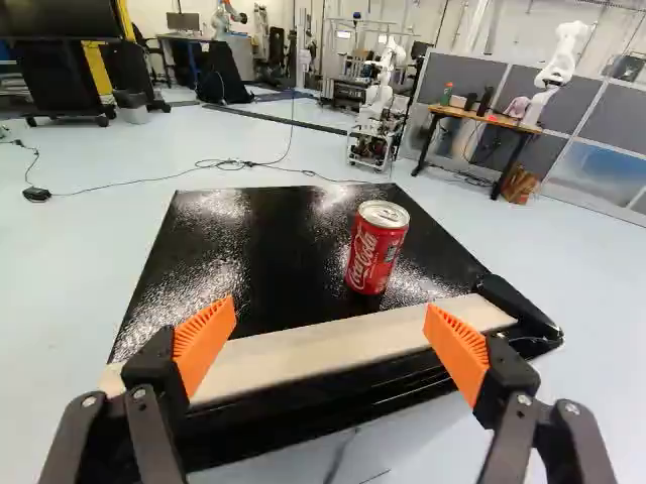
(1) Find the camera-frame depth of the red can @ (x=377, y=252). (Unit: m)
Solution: 0.253
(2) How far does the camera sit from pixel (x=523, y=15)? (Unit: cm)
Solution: 529.0
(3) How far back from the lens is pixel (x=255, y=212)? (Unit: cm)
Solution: 43.8
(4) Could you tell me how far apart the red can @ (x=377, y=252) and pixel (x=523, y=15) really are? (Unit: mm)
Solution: 8683
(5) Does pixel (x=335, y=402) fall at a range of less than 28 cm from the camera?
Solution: Yes.
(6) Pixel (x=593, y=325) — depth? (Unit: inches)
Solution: 54.0
